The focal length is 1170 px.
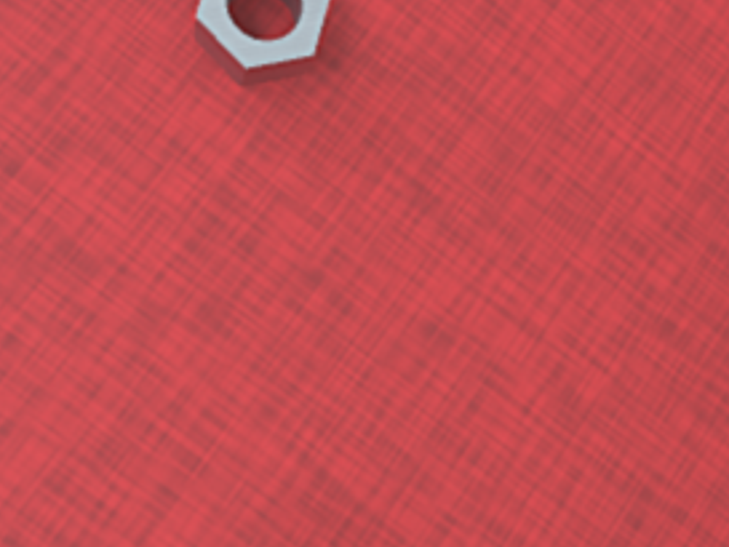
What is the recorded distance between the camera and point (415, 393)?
25.8cm

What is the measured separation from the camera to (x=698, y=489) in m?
0.267

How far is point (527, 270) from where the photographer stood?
0.877ft

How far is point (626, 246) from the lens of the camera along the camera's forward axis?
273 millimetres

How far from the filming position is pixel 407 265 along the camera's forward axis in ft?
0.860

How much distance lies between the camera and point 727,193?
280 mm

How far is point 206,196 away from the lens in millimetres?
256

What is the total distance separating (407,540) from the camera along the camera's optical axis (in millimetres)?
253

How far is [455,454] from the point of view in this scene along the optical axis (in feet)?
0.845

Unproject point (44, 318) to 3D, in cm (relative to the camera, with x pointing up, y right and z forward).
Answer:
(-1.0, -6.7, 24.6)
